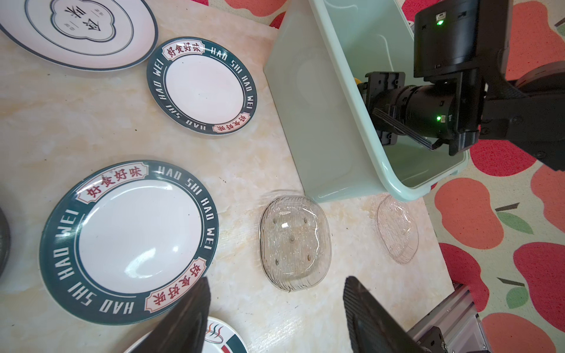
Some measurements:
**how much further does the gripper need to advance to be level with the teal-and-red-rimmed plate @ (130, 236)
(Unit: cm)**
approx. 13.4 cm

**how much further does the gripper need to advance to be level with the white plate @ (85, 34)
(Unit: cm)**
approx. 28.5 cm

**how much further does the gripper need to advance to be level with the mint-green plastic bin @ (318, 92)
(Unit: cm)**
approx. 26.5 cm

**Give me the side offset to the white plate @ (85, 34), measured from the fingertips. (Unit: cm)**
left by 27.8 cm

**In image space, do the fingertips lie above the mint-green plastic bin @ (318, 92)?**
no

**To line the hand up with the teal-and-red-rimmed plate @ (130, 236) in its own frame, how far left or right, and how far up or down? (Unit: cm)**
left by 18.7 cm, then down by 9.4 cm

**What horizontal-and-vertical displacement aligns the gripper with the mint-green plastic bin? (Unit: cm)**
right by 6.7 cm, then up by 5.4 cm

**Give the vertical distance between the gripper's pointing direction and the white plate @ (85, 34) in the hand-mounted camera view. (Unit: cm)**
up by 12.7 cm

